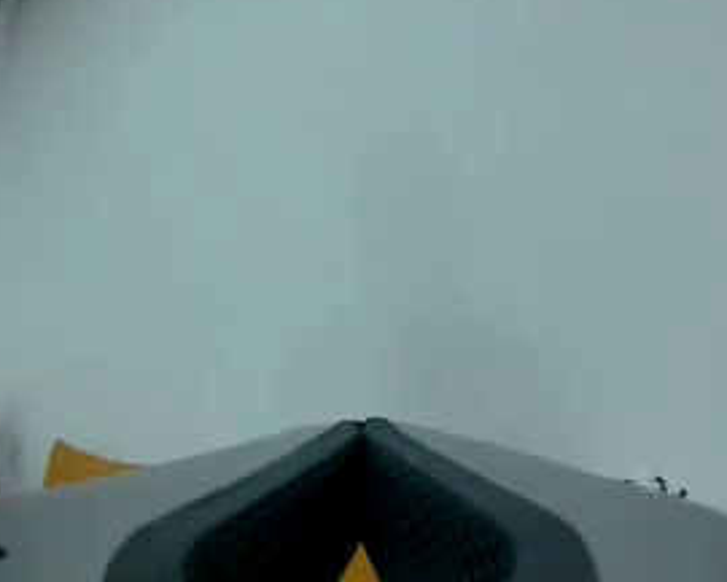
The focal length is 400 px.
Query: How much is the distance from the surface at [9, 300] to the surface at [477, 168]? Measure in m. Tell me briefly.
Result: That's roughly 1.582 m.
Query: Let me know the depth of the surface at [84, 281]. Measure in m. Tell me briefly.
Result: The surface at [84, 281] sits about 1.037 m away.
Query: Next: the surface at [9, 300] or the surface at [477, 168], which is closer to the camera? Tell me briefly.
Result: Closer: the surface at [477, 168]
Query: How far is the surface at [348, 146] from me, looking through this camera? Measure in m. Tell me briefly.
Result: Roughly 0.755 m.
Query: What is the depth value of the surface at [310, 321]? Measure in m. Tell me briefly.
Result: About 0.791 m.
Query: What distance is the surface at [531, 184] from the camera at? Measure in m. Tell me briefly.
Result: Roughly 0.640 m from the viewpoint.
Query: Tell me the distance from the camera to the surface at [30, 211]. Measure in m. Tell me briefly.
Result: About 1.151 m.
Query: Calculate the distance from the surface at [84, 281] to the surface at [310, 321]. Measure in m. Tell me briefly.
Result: Around 0.735 m, point to point.
